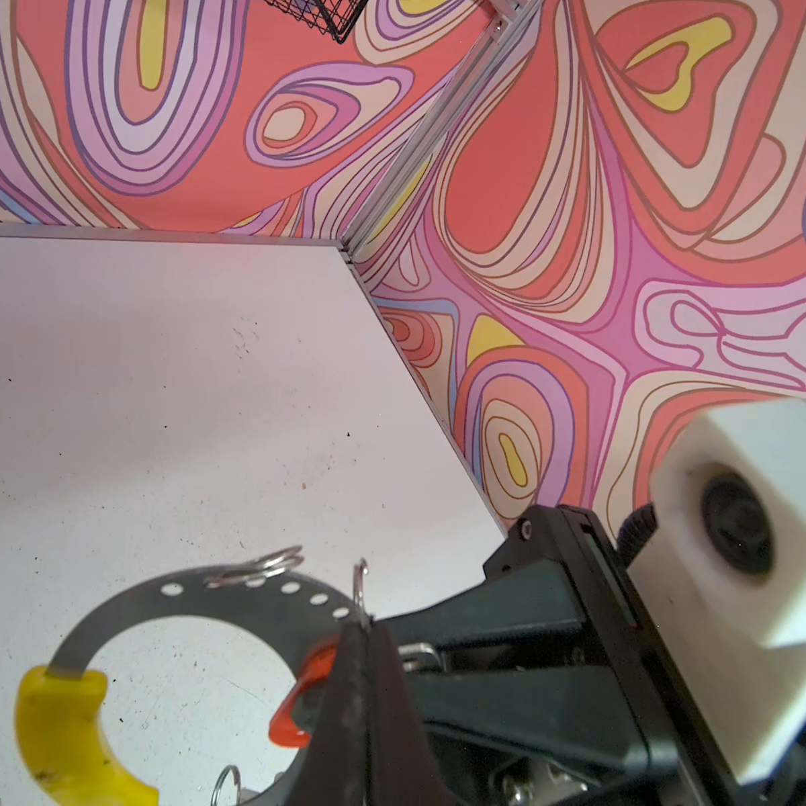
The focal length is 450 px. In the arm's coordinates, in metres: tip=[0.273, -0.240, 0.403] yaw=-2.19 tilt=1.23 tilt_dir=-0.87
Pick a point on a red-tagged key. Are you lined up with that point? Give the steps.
Red-tagged key: at (297, 704)
Where the gripper would land if it went straight down: (64, 756)
Error right in the image: about 0.003 m
Error up in the image: about -0.004 m
Image right, in the arm's axes = (cos(yaw), sin(yaw)) = (cos(-2.19), sin(-2.19)) = (-0.580, -0.814)
Image up, in the arm's axes = (-sin(yaw), cos(yaw)) = (0.814, -0.580)
Move = error right * image right + error up * image up = 0.003 * (-0.580, -0.814) + (-0.004) * (0.814, -0.580) = (-0.005, 0.000) m
Goal = tip + move = (0.273, -0.240) + (-0.005, 0.000) = (0.268, -0.240) m
Distance to move = sqrt((-0.005)^2 + 0.000^2) = 0.005 m
Lined up (within 0.02 m)? 0.005 < 0.02, so yes
